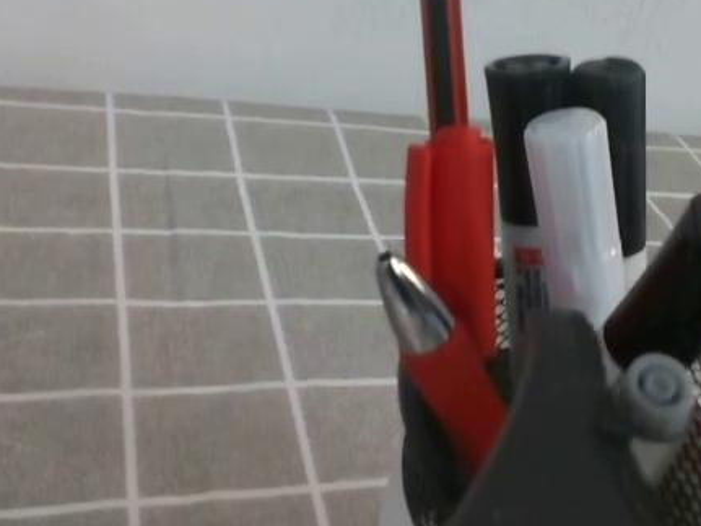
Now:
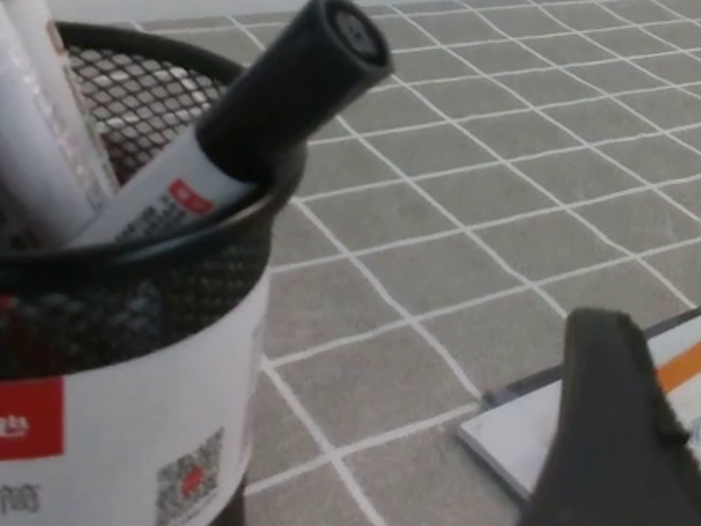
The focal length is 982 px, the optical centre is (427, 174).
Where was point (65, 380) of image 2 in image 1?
out of view
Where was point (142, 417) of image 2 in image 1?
out of view
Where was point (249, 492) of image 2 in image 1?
out of view
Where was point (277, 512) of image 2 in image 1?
out of view
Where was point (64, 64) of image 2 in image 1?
hidden
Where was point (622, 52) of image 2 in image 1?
out of view
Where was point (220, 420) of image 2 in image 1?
out of view
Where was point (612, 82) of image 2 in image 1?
out of view
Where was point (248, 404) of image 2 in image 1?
out of view
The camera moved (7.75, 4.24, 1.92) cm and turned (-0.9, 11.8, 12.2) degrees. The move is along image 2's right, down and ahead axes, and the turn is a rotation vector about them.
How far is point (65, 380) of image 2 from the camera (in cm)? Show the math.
In image 1: out of view, so can't triangulate
Estimated depth ≈ 15.3 cm
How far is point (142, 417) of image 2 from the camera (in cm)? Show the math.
In image 1: out of view, so can't triangulate
Estimated depth ≈ 16.5 cm
